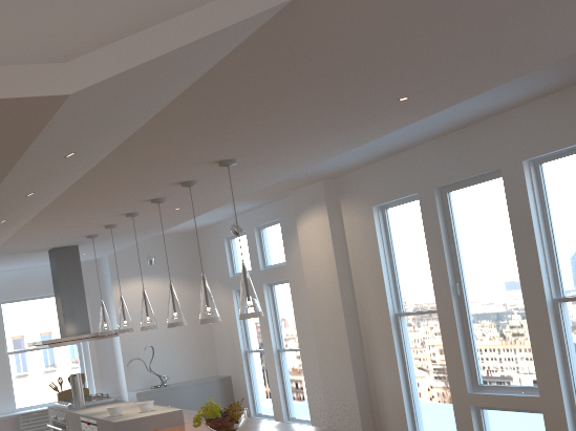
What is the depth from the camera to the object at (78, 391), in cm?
950.5
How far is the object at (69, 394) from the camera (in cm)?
1038.8
